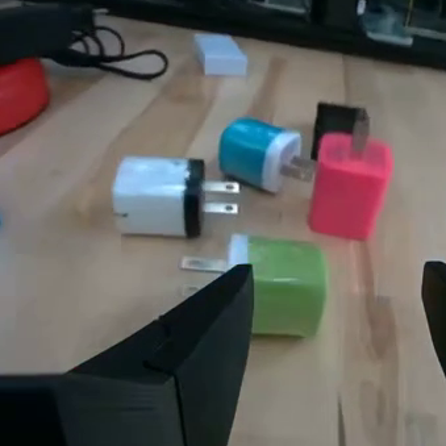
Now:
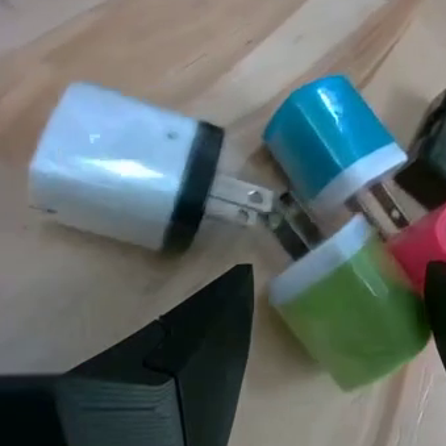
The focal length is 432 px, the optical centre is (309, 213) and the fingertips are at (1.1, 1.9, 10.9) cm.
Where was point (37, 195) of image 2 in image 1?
[118, 205]
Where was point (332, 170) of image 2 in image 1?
[261, 155]
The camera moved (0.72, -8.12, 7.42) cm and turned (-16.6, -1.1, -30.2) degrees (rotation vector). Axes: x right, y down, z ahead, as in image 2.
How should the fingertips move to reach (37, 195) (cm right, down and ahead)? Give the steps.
In image 1: (118, 205)
Lens distortion: small
Corrected for the turn = (118, 205) rotated by (16.6, 1.1, 30.2) degrees = (178, -21)
Shift in y = -21 - 195 = -216 px
Pixels from centre = -21 - 213 = -234 px
Depth = (focal length * move down - pixels from centre * move ahead) / shift = (432 * (-8.12) - (-234) * 7.42) / (-216) = (-3507.84 - (-1736.28)) / (-216) = -1771.56 / (-216) = 8.2 cm
Right of the camera = (x - centre x) * depth / focal length = (37 - 309) * 8.2 / 432 = -5.2 cm
Down from the camera = (y - centre y) * depth / focal length = (195 - 213) * 8.2 / 432 = -0.3 cm
Offset = (right, down, depth) - fingertips = (-5.2, -0.3, 8.2) - (1.1, 1.9, 10.9) = (-6.3, -2.2, -2.7) cm
Is that point where the fingertips would close? no
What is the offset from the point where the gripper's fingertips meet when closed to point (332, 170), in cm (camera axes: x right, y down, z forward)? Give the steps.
In image 1: (261, 155)
Lens distortion: small
Corrected for the turn = (261, 155) rotated by (16.6, 1.1, 30.2) degrees = (338, 8)
Shift in y = 8 - 170 = -162 px
Pixels from centre = 8 - 213 = -205 px
Depth = (focal length * move down - pixels from centre * move ahead) / shift = (432 * (-8.12) - (-205) * 7.42) / (-162) = (-3507.84 - (-1521.1)) / (-162) = -1986.74 / (-162) = 12.3 cm
Right of the camera = (x - centre x) * depth / focal length = (332 - 309) * 12.3 / 432 = 0.7 cm
Down from the camera = (y - centre y) * depth / focal length = (170 - 213) * 12.3 / 432 = -1.2 cm
Offset = (right, down, depth) - fingertips = (0.7, -1.2, 12.3) - (1.1, 1.9, 10.9) = (-0.4, -3.1, 1.4) cm
Is that point where the fingertips would close? no
